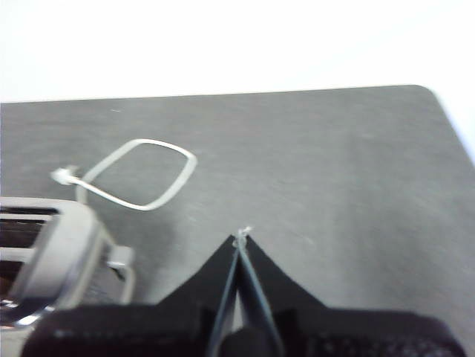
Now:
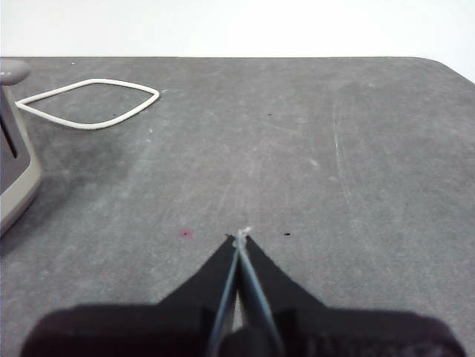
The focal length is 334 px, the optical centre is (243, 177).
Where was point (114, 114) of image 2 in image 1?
[164, 187]
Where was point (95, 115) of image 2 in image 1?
[149, 189]
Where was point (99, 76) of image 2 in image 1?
[142, 134]
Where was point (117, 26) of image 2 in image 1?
[148, 75]
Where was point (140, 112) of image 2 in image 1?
[183, 184]
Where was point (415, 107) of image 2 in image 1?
[400, 169]
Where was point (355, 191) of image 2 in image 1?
[340, 274]
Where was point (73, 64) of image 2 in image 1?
[115, 112]
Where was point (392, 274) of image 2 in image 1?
hidden
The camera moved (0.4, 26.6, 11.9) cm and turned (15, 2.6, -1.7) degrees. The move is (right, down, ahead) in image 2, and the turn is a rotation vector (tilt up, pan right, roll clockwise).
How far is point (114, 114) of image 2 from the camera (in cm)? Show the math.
Match in image 1: (164, 187)
Lens distortion: small
With the camera's turn undone = (164, 187) rotated by (-15, -2.6, 1.7) degrees = (142, 275)
Parallax in y = 275 - 114 = 161 px
Pixels from centre = 275 - 177 = 98 px
Depth = (focal length · move down - pixels from centre · move ahead) / parallax = (334 · 26.6 - 98 · 11.9) / 161 = (8884.4 - 1166.2) / 161 = 7718.2 / 161 = 47.9 cm
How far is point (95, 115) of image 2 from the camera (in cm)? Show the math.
Match in image 1: (149, 189)
Lens distortion: small
With the camera's turn undone = (149, 189) rotated by (-15, -2.6, 1.7) degrees = (126, 277)
Parallax in y = 277 - 115 = 162 px
Pixels from centre = 277 - 177 = 100 px
Depth = (focal length · move down - pixels from centre · move ahead) / parallax = (334 · 26.6 - 100 · 11.9) / 162 = (8884.4 - 1190) / 162 = 7694.4 / 162 = 47.5 cm
